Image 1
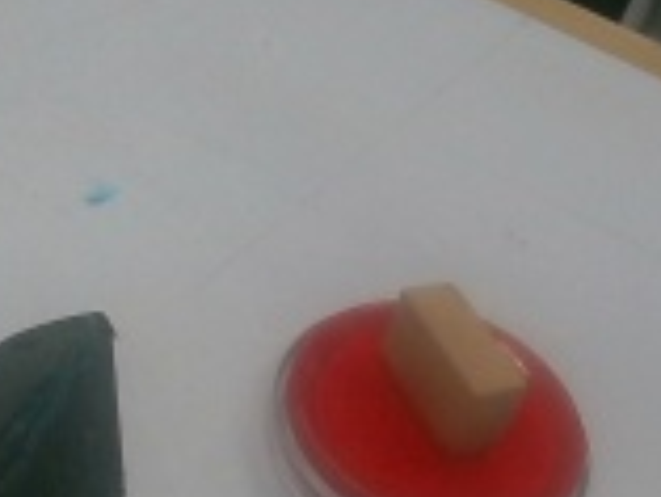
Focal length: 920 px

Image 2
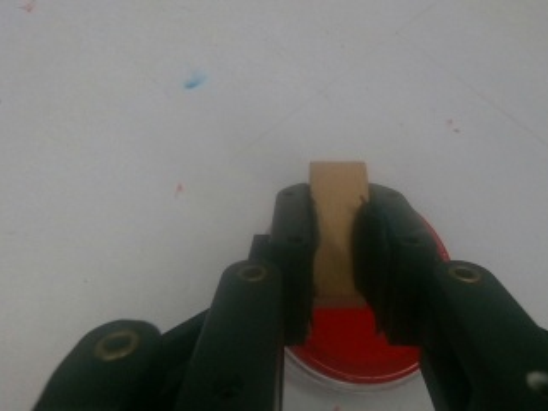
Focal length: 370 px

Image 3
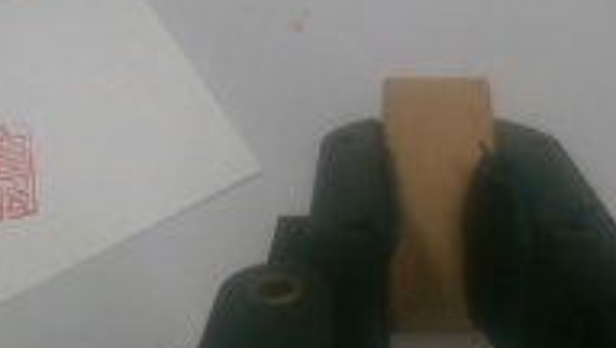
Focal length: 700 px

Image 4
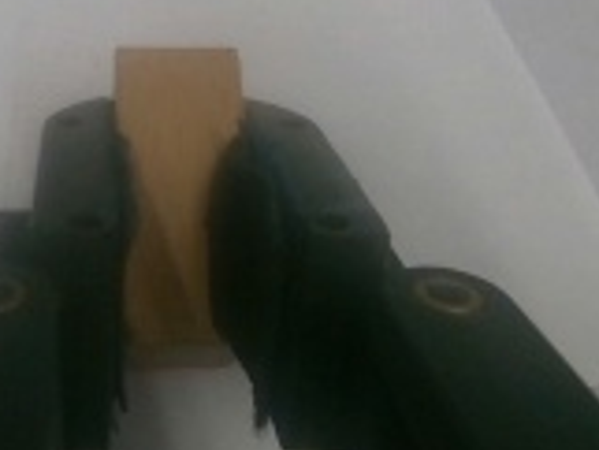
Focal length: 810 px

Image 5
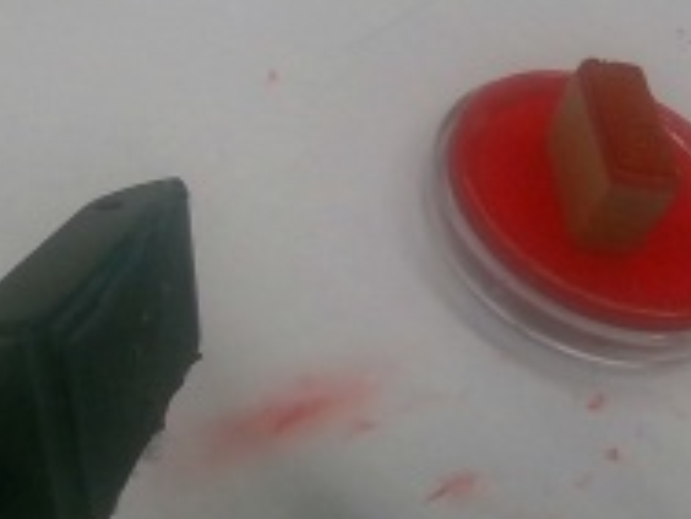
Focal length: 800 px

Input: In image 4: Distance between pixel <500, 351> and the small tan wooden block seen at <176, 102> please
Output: 4.5 centimetres
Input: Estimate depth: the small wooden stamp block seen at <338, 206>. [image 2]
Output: 10.1 centimetres
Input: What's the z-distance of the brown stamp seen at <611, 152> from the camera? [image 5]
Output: 15.5 centimetres
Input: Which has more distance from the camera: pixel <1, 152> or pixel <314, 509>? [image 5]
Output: pixel <1, 152>
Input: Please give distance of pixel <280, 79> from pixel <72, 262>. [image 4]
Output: 5.9 centimetres
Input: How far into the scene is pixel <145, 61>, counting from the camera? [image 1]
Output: 35.2 centimetres
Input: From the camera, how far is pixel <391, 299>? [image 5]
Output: 16.6 centimetres
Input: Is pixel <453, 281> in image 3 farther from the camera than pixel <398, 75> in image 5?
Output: no
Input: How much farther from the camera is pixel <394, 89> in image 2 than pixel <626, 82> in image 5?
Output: 3.5 centimetres
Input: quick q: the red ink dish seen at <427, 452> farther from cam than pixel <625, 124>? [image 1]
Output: no
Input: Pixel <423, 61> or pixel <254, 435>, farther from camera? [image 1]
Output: pixel <423, 61>
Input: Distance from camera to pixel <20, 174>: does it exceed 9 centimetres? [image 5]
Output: yes
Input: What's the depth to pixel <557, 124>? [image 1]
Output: 38.8 centimetres
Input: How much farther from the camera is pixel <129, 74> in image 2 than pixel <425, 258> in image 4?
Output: 6.8 centimetres
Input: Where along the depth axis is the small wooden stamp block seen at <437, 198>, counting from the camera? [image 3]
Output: 9.7 centimetres
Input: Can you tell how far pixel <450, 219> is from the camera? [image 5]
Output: 16.8 centimetres
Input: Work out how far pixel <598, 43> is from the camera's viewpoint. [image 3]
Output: 25.7 centimetres
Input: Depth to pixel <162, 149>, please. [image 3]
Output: 21.9 centimetres
